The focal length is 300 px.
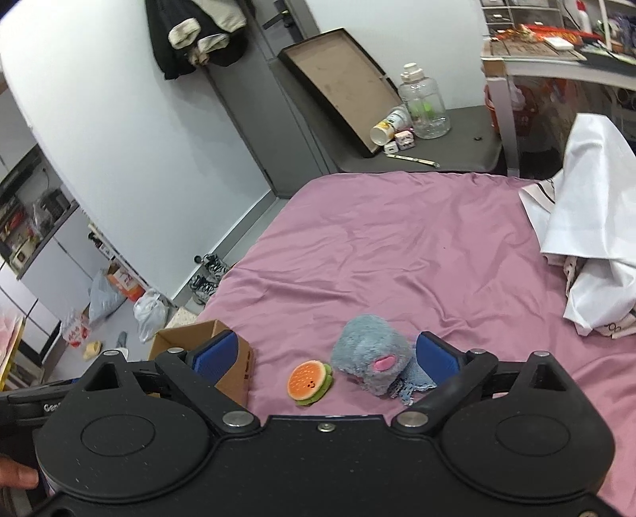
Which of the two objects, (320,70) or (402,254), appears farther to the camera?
(320,70)

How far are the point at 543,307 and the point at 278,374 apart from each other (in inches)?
14.33

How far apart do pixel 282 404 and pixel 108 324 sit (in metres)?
1.961

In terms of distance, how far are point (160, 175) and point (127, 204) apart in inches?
8.56

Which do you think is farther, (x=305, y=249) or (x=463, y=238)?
(x=305, y=249)

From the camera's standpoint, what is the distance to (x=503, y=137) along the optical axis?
559mm

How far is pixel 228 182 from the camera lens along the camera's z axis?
1551 millimetres

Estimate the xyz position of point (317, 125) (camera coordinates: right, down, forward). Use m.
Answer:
(-0.025, -0.375, 0.759)

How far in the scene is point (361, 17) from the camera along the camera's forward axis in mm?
743

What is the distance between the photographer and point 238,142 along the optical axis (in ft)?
5.044

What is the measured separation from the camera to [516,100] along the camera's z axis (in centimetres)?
50.8

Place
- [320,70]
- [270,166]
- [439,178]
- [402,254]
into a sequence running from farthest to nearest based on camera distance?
[270,166] > [320,70] > [439,178] > [402,254]

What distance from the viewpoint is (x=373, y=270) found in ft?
1.492

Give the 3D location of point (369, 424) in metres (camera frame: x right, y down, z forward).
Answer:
(0.009, 0.034, 0.056)

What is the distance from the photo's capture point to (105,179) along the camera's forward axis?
1.037 meters

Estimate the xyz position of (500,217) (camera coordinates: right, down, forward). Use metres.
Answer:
(0.272, -0.070, 0.403)

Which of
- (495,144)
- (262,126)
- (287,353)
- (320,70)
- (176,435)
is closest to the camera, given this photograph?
(176,435)

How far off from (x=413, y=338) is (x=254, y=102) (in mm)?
1384

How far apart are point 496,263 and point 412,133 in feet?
1.923

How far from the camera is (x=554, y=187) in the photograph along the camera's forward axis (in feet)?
1.200

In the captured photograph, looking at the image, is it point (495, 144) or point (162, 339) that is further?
point (495, 144)

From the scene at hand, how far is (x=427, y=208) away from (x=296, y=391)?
0.367 metres

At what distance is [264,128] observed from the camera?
4.653 feet
